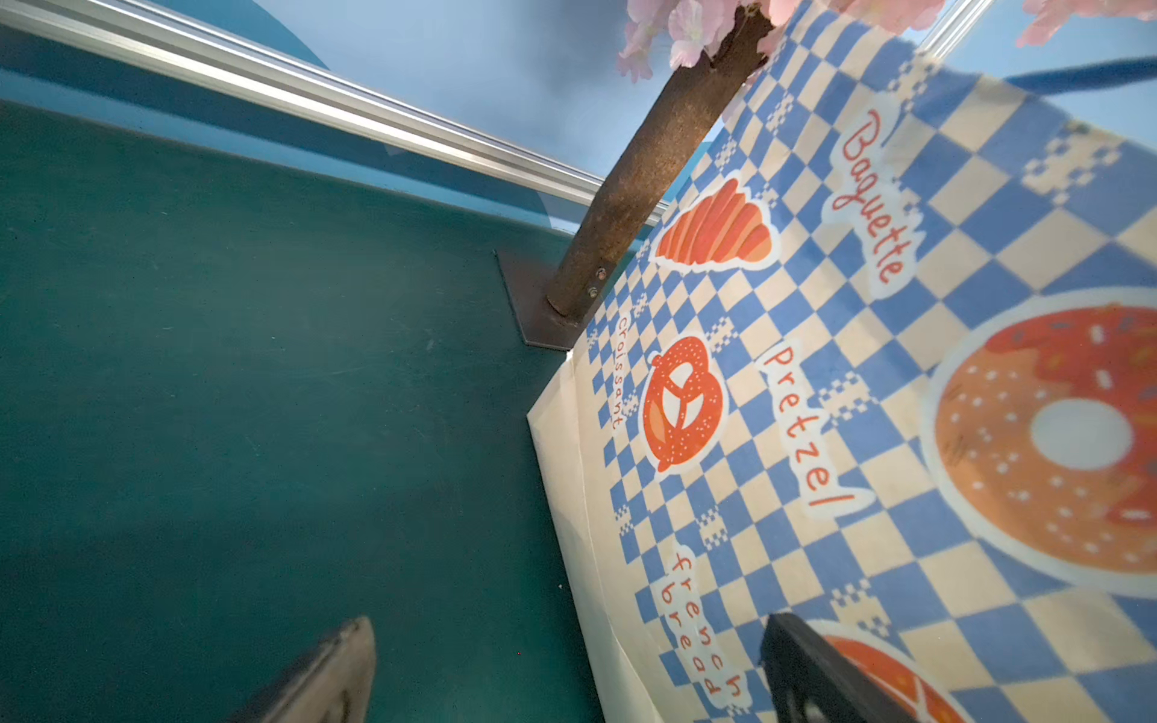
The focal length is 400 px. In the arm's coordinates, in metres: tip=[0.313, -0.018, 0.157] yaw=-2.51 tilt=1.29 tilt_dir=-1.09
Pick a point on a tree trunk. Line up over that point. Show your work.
Tree trunk: at (701, 88)
Where the gripper would land: (423, 714)
Gap right in the picture ≈ 0.071 m
Gap up in the picture ≈ 0.332 m
Picture right, in the arm's axes = (cos(yaw), sin(yaw)) = (cos(-2.51), sin(-2.51)) = (-0.807, -0.590)
Picture up, in the arm's axes = (-sin(yaw), cos(yaw)) = (0.590, -0.807)
Move = gap right × picture right + gap up × picture up = 0.071 × (-0.807, -0.590) + 0.332 × (0.590, -0.807) = (0.139, -0.310) m
Target = tip + move = (0.313, -0.018) + (0.139, -0.310) = (0.452, -0.328) m
Length of the move = √(0.139² + (-0.310)²) = 0.340 m
Lined up already (within 0.02 m)? 0.340 ≥ 0.02, so no
